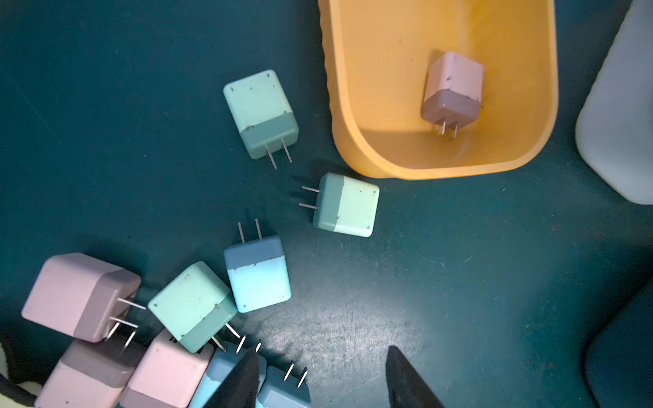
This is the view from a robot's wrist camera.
Which side of the pastel pink plug @ (168, 373) do I put my fingers on to slide it farther from the gripper, right or left, in the camera view?
Answer:
right
If the pastel pink plug @ (168, 373) were moved to the opposite side of the gripper, would it then be to the left of the gripper from the camera's view?
Answer:
no
